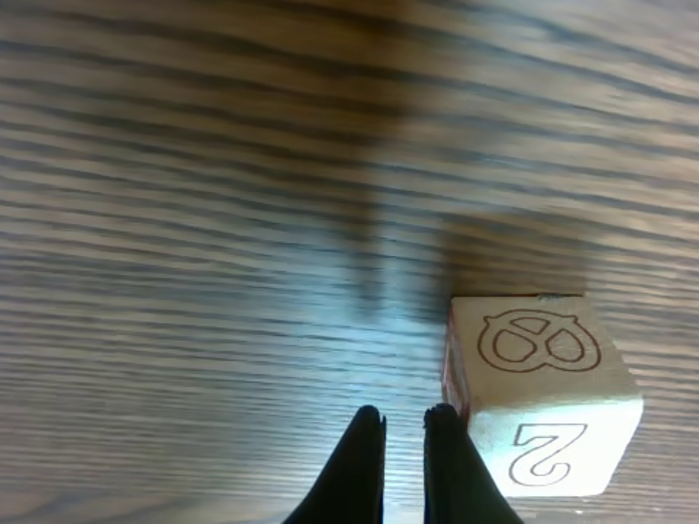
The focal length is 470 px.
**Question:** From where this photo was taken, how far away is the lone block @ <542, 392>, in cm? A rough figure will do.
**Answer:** About 8 cm from the camera.

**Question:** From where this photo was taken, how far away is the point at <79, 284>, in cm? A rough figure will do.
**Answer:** About 11 cm from the camera.

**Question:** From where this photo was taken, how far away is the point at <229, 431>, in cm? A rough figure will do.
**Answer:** About 13 cm from the camera.

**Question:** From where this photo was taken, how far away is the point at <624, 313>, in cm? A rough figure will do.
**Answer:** About 10 cm from the camera.

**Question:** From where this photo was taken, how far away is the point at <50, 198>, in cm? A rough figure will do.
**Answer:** About 9 cm from the camera.

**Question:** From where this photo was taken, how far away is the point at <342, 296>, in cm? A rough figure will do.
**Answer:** About 10 cm from the camera.

